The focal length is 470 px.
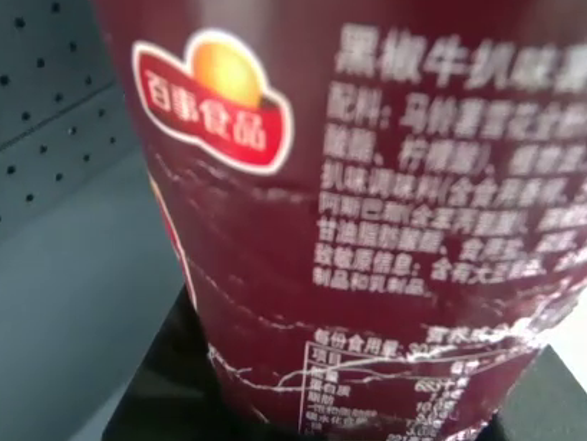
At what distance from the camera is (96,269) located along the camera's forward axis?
343mm

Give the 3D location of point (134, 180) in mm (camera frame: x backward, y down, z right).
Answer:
(-362, -31, -122)

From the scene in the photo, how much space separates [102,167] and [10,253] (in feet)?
0.274

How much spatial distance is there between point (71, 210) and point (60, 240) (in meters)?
0.022

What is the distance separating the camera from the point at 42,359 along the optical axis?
1.002ft

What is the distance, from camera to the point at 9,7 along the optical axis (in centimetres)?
25.8

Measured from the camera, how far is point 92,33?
0.305 metres

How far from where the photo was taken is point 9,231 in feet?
0.961

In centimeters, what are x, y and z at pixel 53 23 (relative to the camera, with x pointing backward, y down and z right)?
(-28.2, -11.6, -14.2)

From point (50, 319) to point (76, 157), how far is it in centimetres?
11.5

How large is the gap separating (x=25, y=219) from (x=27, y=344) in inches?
3.45

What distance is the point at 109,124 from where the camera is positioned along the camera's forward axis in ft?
1.105

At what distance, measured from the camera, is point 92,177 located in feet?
1.089

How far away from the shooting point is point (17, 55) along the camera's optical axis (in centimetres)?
26.8

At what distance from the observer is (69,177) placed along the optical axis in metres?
0.317

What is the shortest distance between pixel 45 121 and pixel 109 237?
0.319 ft

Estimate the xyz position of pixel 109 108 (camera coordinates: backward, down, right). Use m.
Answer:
(-0.334, -0.079, -0.130)

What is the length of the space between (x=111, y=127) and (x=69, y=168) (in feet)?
0.145
